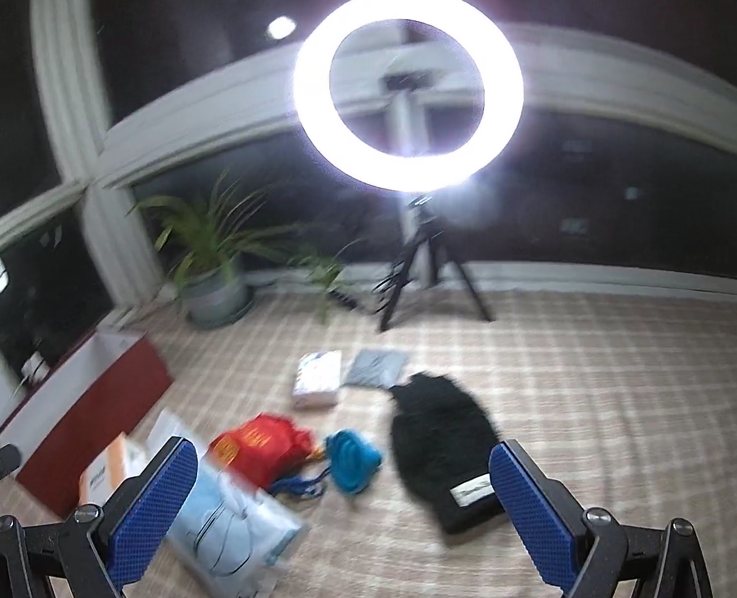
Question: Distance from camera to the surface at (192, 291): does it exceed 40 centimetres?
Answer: yes

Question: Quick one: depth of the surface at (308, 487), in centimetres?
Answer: 30.8 centimetres

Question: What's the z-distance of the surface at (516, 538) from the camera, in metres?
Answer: 0.233 metres

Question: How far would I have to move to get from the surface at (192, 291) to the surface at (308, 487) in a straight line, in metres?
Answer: 0.408 metres

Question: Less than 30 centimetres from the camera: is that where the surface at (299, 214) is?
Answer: no

